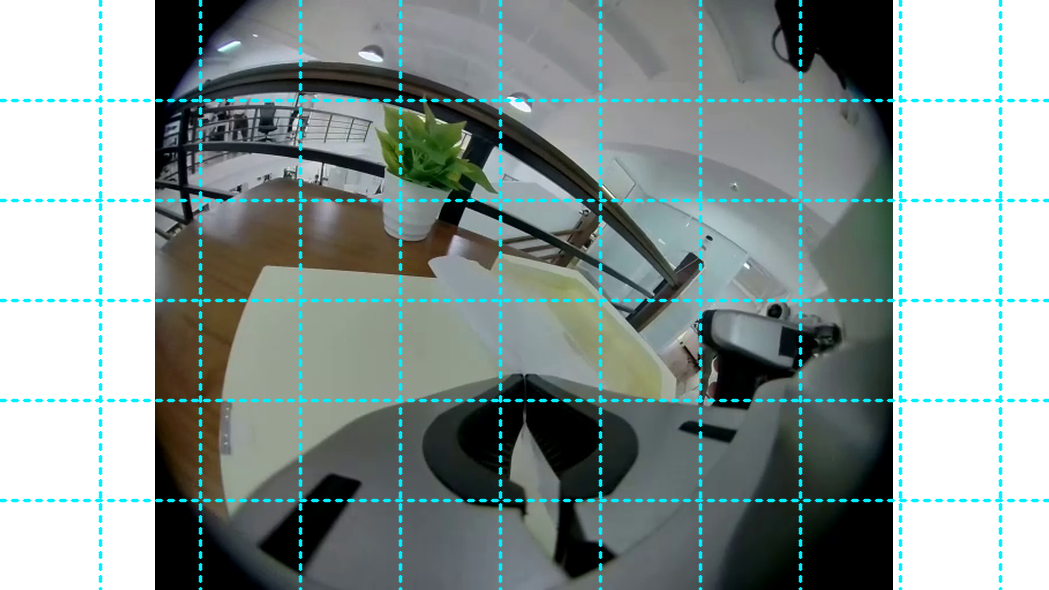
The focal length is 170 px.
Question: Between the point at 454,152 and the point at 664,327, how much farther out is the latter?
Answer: 7.8 ft

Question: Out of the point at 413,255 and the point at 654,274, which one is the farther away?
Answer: the point at 654,274

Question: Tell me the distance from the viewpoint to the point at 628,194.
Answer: 10.4 ft

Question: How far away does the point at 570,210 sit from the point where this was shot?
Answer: 7.2 ft

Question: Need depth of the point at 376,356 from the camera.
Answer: 0.4 ft

